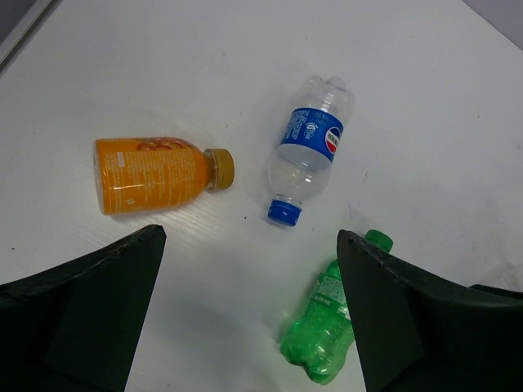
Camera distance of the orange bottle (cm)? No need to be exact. 25
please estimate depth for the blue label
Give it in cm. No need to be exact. 31
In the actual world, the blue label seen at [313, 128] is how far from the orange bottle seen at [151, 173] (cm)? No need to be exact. 15
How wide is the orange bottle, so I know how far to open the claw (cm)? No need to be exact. 6
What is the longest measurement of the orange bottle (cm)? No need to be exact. 12
